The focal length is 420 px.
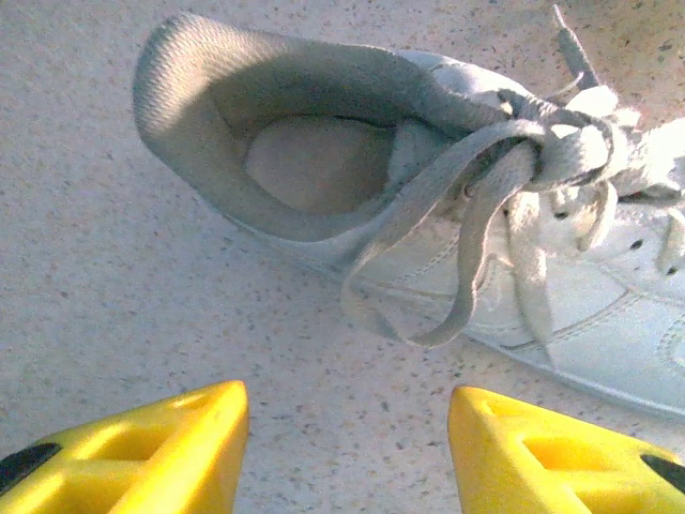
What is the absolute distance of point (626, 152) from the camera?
3.94 inches

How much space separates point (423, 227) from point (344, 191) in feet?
0.373

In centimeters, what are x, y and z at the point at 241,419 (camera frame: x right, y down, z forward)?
(-2.2, 3.5, 9.0)

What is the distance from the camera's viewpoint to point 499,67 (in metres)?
0.216

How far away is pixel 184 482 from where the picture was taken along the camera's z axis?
62mm

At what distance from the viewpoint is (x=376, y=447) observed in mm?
197

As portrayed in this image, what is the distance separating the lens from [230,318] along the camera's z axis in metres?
0.231

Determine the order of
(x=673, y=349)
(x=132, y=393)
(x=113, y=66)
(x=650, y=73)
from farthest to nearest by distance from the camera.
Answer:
(x=113, y=66) > (x=132, y=393) > (x=650, y=73) > (x=673, y=349)

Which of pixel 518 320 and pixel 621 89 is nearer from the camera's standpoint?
pixel 518 320

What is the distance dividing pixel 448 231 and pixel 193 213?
0.183m

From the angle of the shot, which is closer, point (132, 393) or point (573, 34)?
point (573, 34)

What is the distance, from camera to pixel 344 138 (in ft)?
0.748

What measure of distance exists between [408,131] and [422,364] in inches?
4.47

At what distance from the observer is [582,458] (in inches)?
2.65

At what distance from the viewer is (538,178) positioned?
96mm

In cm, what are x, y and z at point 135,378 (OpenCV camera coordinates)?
(-12.0, 7.1, 24.0)

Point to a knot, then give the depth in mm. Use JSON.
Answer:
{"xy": [578, 134], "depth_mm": 91}

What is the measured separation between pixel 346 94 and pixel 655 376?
142 mm
